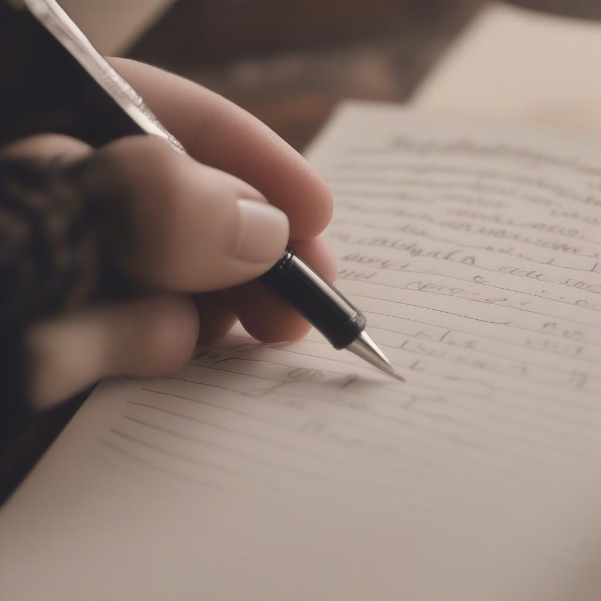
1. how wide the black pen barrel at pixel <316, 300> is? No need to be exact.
approximately 1 centimetre
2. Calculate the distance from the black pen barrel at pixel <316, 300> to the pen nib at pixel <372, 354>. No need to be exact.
approximately 2 centimetres
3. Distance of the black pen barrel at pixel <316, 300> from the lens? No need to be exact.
approximately 24 centimetres
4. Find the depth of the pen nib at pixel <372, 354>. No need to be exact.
approximately 24 centimetres
